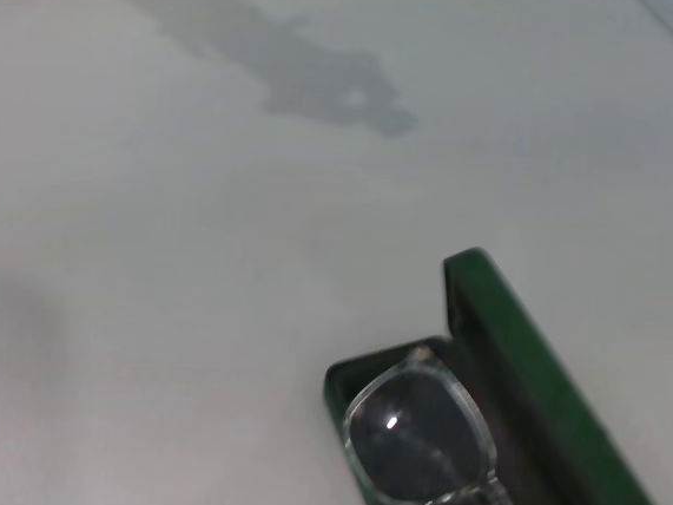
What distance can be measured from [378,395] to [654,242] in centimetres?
22.1

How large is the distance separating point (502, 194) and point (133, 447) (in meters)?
0.261

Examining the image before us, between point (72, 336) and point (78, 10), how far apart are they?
0.287 meters

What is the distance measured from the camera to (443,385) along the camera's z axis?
309mm

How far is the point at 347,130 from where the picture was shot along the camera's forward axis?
469mm

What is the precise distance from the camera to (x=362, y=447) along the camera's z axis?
0.296m

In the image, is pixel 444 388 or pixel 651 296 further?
pixel 651 296

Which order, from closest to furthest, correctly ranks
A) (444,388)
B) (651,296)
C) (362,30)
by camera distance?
1. (444,388)
2. (651,296)
3. (362,30)

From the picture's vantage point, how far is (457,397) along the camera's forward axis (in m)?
0.305

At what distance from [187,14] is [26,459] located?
0.352m

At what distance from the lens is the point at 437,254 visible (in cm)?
40.1

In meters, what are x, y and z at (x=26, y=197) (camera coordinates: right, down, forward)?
(-0.169, -0.030, 0.398)

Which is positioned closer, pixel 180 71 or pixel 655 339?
pixel 655 339

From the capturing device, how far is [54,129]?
437 mm

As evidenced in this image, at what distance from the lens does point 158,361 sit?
337 mm

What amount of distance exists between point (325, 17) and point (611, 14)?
246 mm

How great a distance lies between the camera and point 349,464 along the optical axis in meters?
0.310

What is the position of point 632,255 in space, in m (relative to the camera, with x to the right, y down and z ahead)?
(0.174, 0.002, 0.419)

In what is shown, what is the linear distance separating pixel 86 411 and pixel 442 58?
0.359 metres

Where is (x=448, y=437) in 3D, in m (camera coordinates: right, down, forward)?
(0.046, 0.076, 0.294)

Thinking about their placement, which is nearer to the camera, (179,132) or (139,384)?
(139,384)

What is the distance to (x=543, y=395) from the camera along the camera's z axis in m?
0.254

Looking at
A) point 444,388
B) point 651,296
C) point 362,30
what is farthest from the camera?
point 362,30
